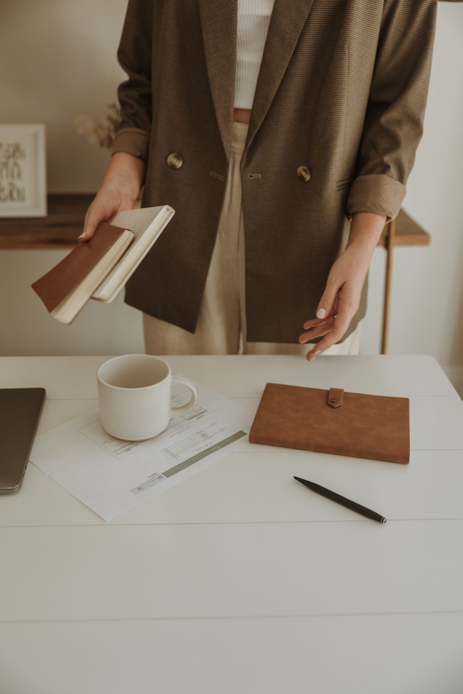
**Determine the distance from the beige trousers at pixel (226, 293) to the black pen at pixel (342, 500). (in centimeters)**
The actual distance between the beige trousers at pixel (226, 293) and the black pen at pixel (342, 500) is close to 61cm.

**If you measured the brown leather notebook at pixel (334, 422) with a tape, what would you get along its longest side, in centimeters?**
Measured end to end, the brown leather notebook at pixel (334, 422) is approximately 21cm.

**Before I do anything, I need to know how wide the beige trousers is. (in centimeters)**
The width of the beige trousers is 39cm.

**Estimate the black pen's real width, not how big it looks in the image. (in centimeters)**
Edge to edge, the black pen spans 1cm.

